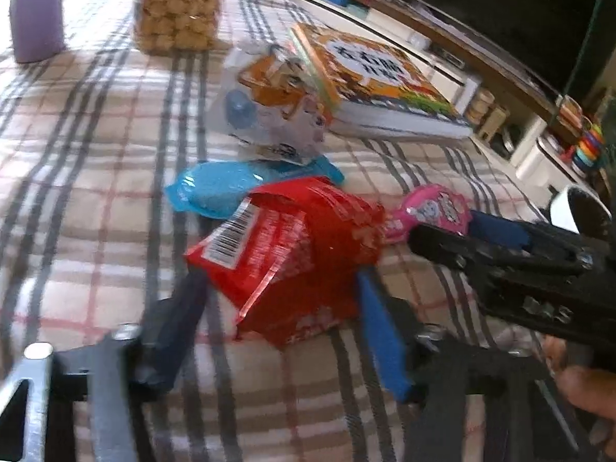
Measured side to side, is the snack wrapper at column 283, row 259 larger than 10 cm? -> nope
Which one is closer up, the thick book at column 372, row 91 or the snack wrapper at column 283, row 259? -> the snack wrapper
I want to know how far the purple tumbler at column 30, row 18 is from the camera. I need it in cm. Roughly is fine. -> about 20 cm
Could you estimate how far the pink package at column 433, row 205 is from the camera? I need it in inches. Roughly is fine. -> about 7 in
